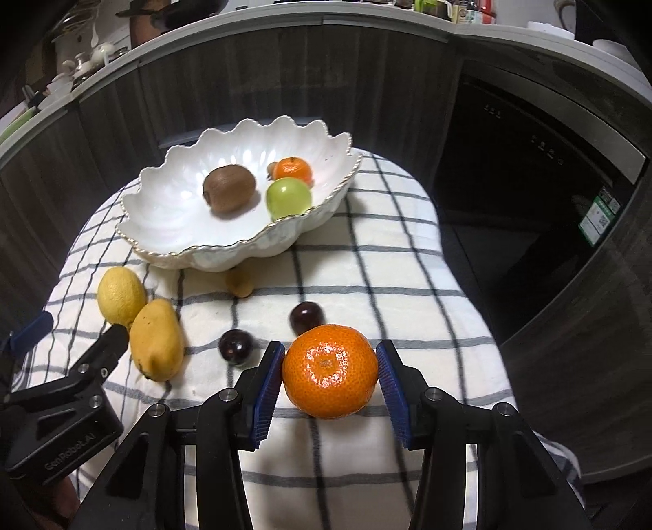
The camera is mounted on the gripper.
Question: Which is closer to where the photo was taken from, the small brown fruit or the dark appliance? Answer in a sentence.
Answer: Measured from the camera, the closer of the small brown fruit and the dark appliance is the small brown fruit.

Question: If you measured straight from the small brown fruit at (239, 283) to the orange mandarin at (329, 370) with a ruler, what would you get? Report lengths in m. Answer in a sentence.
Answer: The actual distance between the small brown fruit and the orange mandarin is close to 0.137 m.

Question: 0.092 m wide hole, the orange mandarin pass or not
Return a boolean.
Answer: true

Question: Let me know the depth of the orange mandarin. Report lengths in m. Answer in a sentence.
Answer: The depth at the orange mandarin is 0.098 m.

